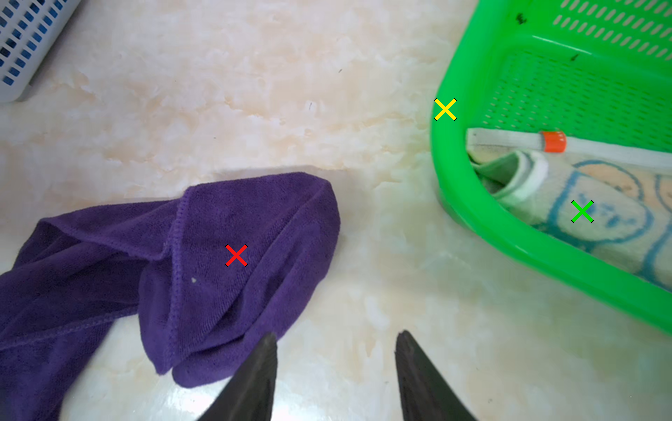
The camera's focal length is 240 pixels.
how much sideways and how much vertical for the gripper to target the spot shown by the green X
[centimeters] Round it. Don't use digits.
Thirteen centimetres to the right / three centimetres up
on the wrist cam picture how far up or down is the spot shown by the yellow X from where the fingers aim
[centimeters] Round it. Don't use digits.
Eight centimetres up
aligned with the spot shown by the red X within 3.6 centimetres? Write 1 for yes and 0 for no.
0
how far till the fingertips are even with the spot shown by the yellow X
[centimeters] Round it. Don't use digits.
Seven centimetres
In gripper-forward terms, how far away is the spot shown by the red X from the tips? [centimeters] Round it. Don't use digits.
Seven centimetres
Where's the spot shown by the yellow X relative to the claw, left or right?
Right
